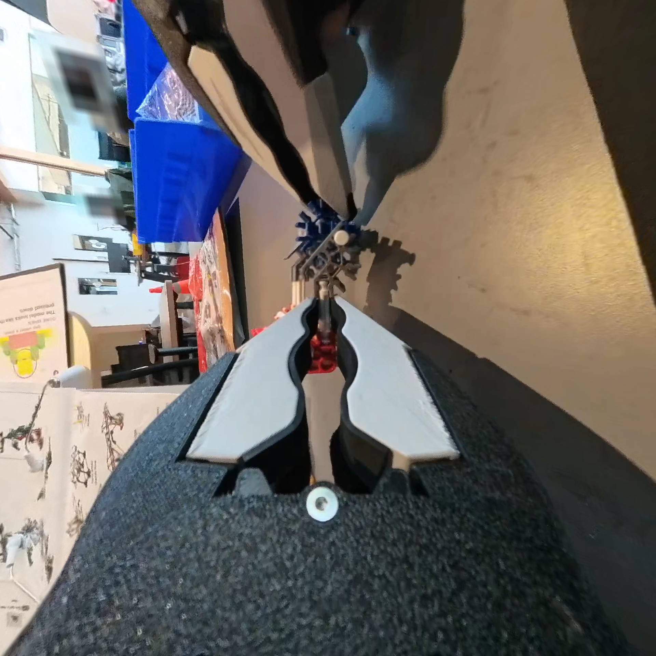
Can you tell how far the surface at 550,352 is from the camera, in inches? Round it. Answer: Maybe 4 inches.
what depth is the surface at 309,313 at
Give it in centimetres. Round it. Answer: 12 centimetres, roughly.
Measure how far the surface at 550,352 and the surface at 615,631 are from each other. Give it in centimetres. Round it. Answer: Best guess: 8 centimetres.
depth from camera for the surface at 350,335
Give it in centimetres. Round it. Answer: Approximately 10 centimetres.
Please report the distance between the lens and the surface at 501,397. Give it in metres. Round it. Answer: The depth is 0.11 metres.
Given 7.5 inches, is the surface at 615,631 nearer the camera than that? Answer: Yep
